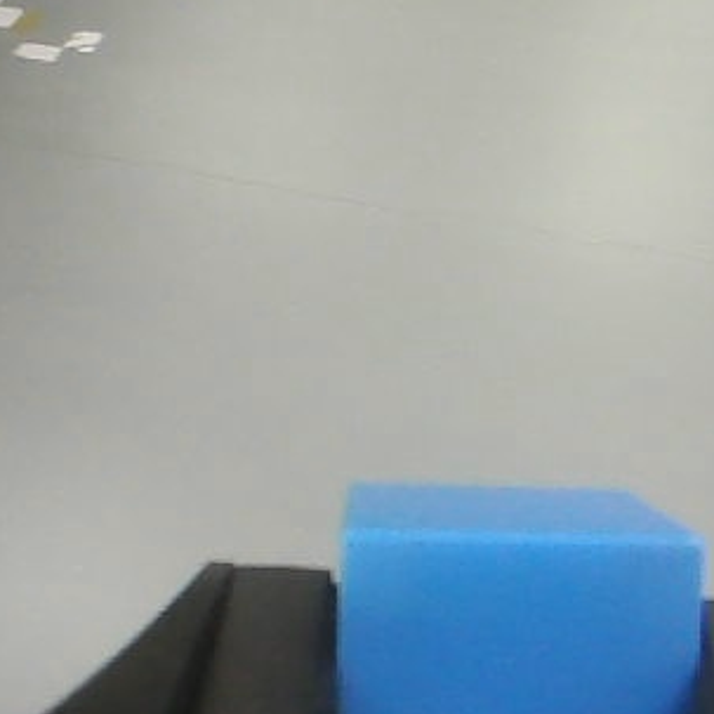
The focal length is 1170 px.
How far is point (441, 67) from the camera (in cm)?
217.9
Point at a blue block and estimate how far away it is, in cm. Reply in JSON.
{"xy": [519, 625], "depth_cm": 11.0}
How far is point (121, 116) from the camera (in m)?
2.047
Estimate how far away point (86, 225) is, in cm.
180.5
